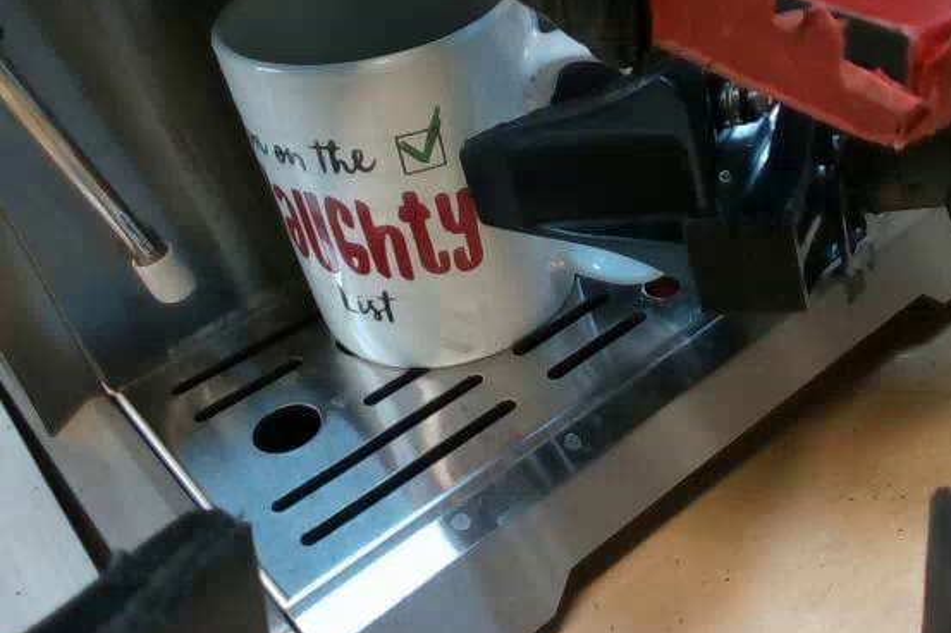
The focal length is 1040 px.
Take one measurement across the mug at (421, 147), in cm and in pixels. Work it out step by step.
True size ≈ 7.7 cm
Edges: (277, 205), (550, 96)
Apparent size = √((550 - 277)² + (205 - 96)²) = 294 px
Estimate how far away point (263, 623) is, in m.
0.12
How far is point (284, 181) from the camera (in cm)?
26.4
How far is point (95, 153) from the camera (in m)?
0.28
